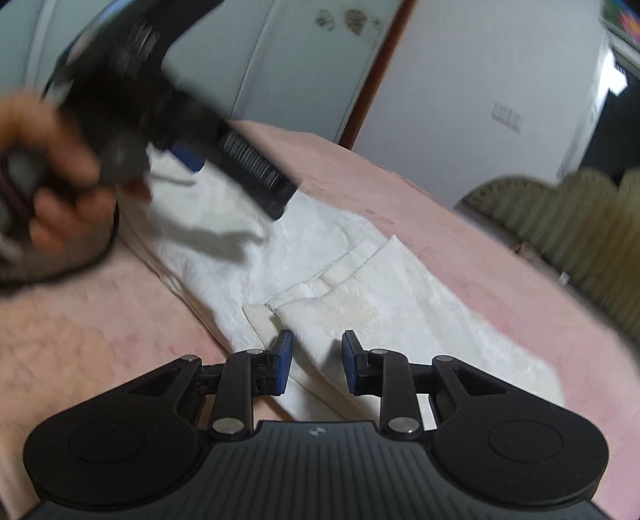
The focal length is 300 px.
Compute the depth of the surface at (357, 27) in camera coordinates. 1129 mm
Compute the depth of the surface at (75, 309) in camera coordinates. 129 mm
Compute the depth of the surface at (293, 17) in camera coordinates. 857 mm
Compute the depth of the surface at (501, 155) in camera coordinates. 1224 mm
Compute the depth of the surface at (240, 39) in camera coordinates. 782 mm
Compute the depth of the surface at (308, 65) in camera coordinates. 1093 mm
